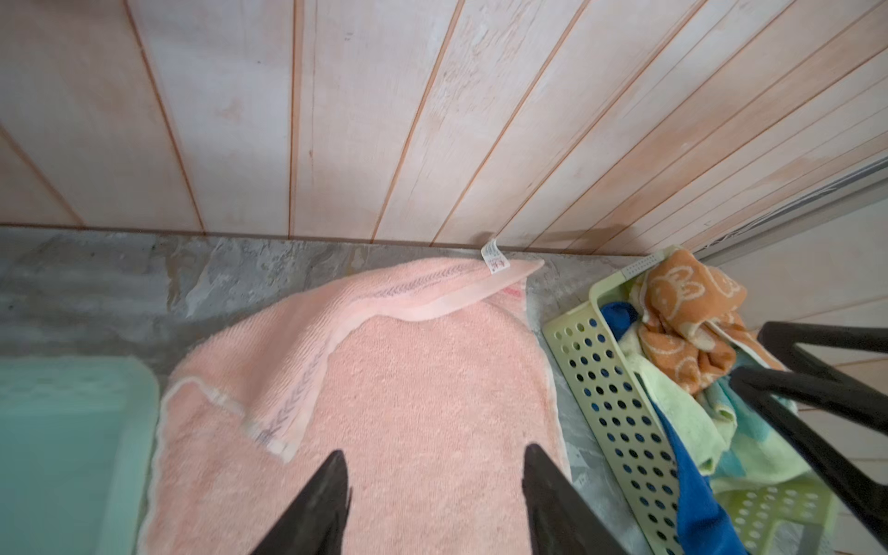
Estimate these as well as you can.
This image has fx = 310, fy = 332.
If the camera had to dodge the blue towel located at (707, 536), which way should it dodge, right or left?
Left.
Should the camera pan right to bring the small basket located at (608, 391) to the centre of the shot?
Yes.
